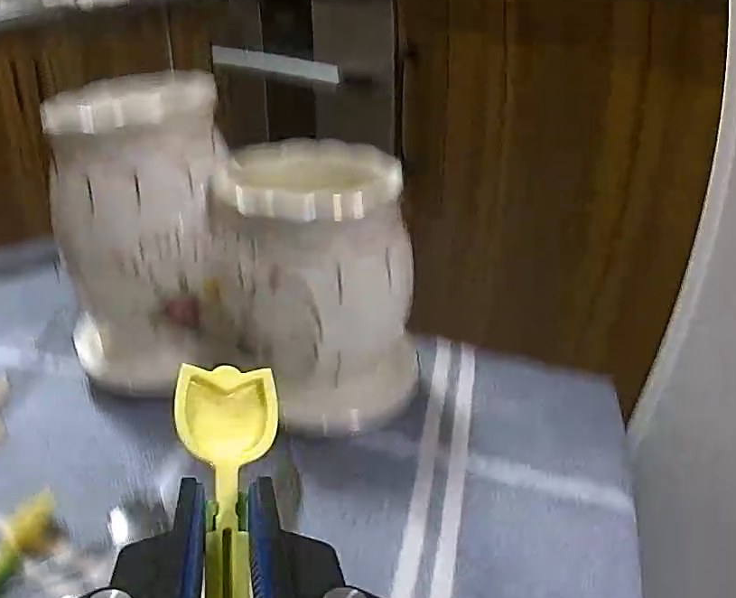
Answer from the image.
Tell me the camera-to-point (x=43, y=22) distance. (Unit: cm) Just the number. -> 116.7
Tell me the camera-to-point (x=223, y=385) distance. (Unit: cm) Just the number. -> 13.3
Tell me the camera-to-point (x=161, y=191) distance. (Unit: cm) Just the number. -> 21.7
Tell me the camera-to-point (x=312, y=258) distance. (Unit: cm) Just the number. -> 21.1
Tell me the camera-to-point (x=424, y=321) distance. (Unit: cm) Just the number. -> 69.0
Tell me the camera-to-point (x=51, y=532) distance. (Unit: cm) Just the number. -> 19.2
